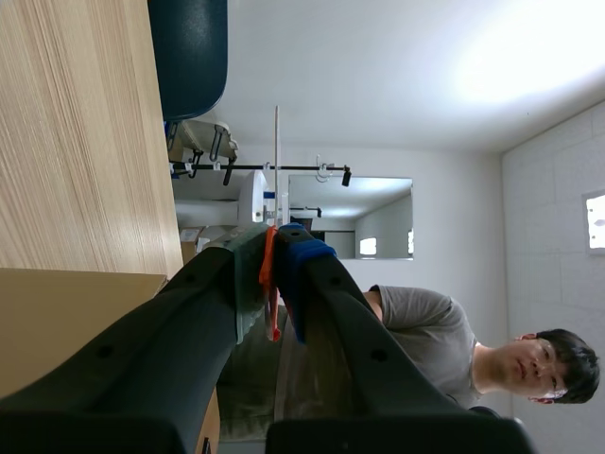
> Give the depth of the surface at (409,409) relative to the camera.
0.2 ft
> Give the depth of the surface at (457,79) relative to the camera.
5.5 ft
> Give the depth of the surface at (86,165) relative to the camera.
1.0 ft
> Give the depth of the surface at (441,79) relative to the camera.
5.5 ft
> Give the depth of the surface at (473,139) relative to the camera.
7.8 ft
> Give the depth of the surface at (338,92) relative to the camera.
6.0 ft
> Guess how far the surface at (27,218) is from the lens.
0.8 ft
